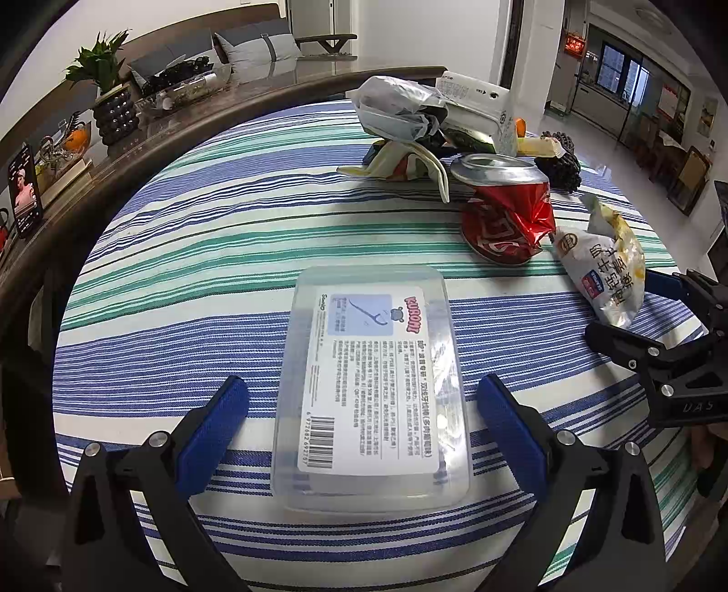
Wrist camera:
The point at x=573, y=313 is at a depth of 13.6 centimetres.
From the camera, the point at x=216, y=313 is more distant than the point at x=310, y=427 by 6.0 centimetres.
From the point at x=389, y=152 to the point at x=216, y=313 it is 13.6 centimetres.
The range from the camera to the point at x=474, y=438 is 10.0 centimetres.
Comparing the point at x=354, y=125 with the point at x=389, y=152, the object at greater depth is the point at x=354, y=125.
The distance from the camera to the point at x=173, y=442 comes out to 6.2 centimetres.
